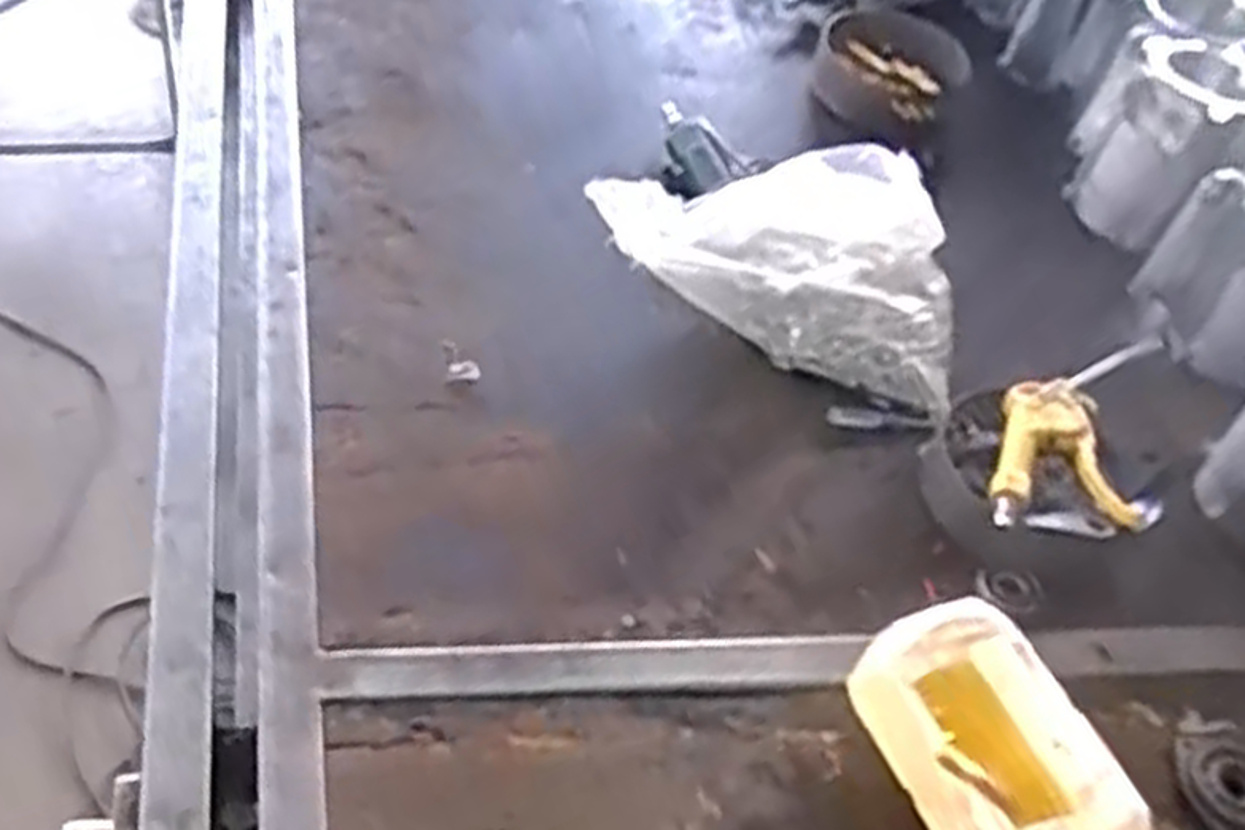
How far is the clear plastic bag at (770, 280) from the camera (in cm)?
94.3
